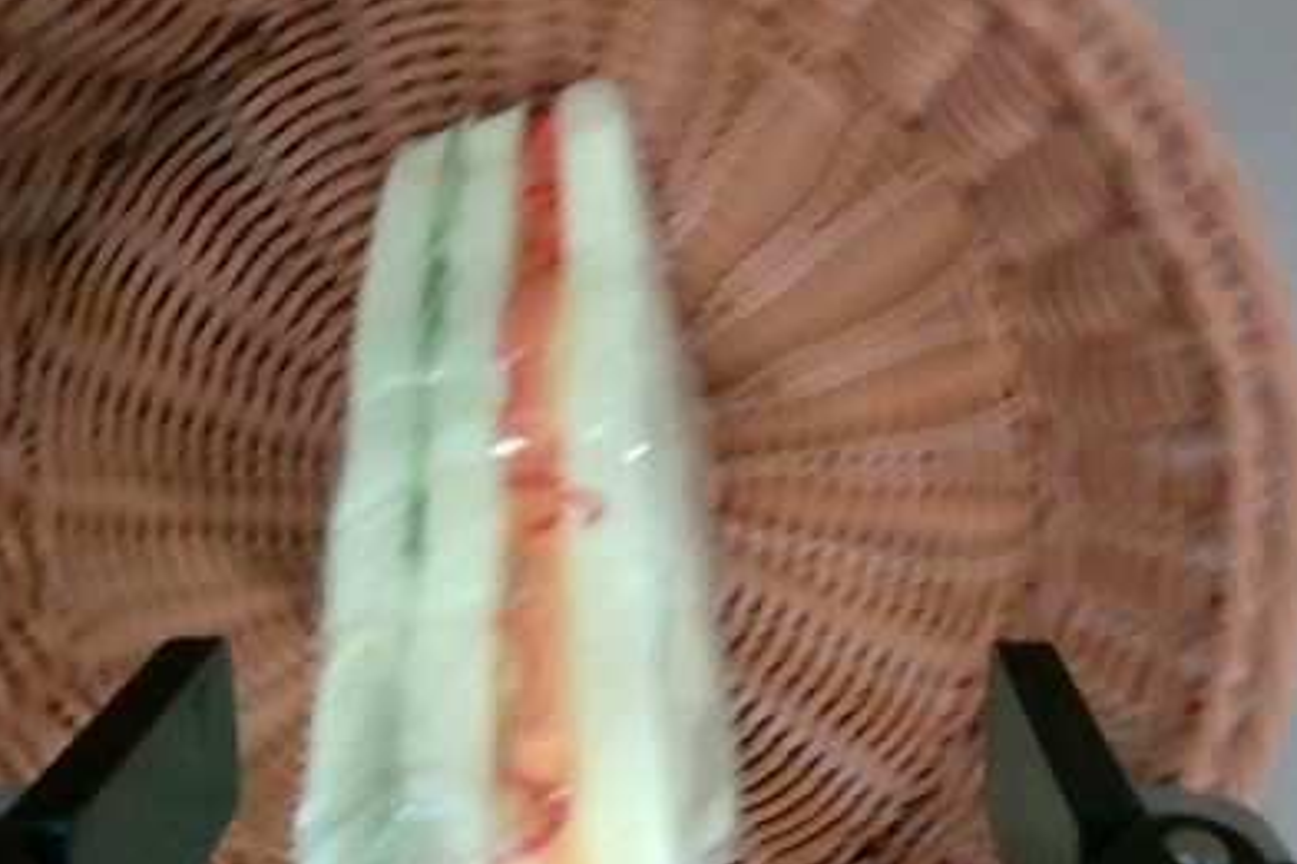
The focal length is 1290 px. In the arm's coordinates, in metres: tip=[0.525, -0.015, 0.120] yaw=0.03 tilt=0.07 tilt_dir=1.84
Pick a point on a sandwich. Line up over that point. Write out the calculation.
Sandwich: at (517, 537)
Where the gripper would land: (632, 614)
Offset right in the picture ~ -0.018 m
Offset up in the picture ~ 0.009 m
Picture right, in the arm's axes = (cos(yaw), sin(yaw)) = (cos(0.03), sin(0.03)) = (1.000, 0.030)
Picture up, in the arm's axes = (-sin(yaw), cos(yaw)) = (-0.030, 1.000)
Move = offset right * picture right + offset up * picture up = -0.018 * (1.000, 0.030) + 0.009 * (-0.030, 1.000) = (-0.018, 0.008) m
Target = tip + move = (0.525, -0.015) + (-0.018, 0.008) = (0.507, -0.007) m
Distance to move = sqrt((-0.018)**2 + 0.008**2) = 0.01970 m
Lined up before the move (within 0.02 m)? 0.01970 < 0.02, so yes
